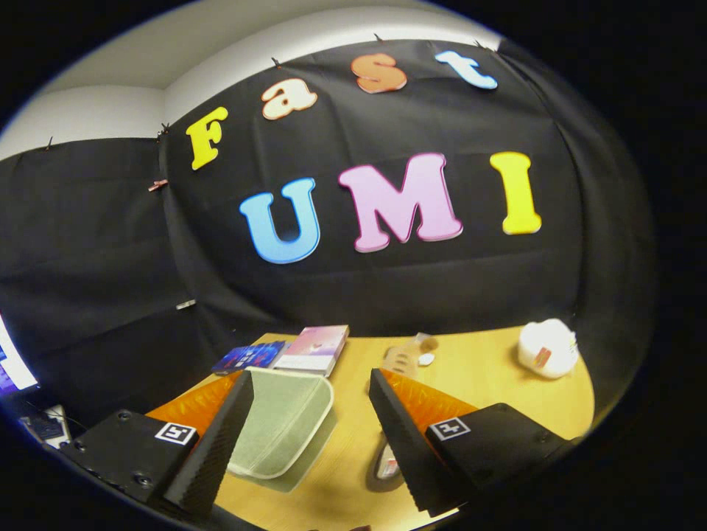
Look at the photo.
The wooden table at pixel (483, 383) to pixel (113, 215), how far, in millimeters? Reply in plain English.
The distance is about 1592 millimeters.
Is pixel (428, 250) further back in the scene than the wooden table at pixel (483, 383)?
yes
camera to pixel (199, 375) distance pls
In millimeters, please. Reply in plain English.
Approximately 914 millimeters.
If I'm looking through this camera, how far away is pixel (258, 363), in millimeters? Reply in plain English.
647 millimeters or so.
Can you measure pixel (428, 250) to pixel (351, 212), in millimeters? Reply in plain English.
I get 294 millimeters.
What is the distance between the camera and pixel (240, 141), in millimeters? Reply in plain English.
It's roughly 827 millimeters from the lens.
